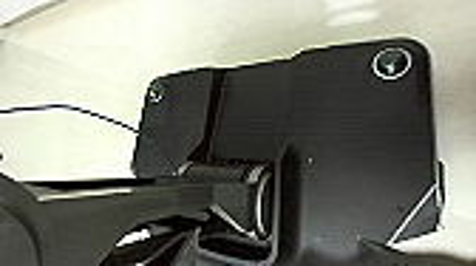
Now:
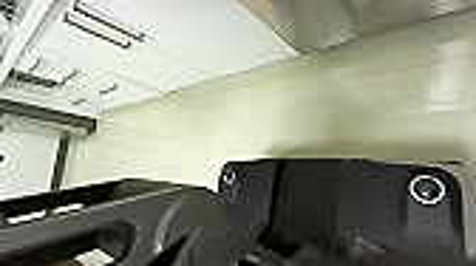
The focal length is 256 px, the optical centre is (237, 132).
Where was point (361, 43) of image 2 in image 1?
out of view
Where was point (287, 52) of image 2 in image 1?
out of view
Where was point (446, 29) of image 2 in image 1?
out of view
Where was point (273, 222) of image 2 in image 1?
[212, 138]
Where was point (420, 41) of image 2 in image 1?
out of view
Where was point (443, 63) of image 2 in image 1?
out of view
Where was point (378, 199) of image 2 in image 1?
[336, 85]
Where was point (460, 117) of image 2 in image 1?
[410, 21]
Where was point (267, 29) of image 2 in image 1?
out of view
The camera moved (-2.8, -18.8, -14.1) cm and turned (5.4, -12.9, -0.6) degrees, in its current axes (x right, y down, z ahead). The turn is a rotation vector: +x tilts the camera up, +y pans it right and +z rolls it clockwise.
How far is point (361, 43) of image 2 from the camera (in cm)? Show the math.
Match in image 1: out of view, so can't triangulate
Estimated depth ≈ 93.2 cm
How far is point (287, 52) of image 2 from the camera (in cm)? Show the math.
Match in image 1: out of view, so can't triangulate
Estimated depth ≈ 97.8 cm
